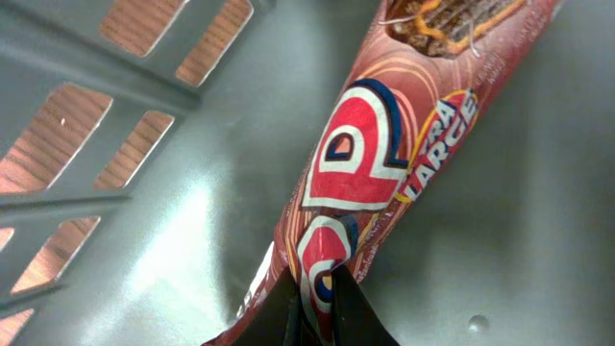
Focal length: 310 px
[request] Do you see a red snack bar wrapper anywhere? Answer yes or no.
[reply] yes
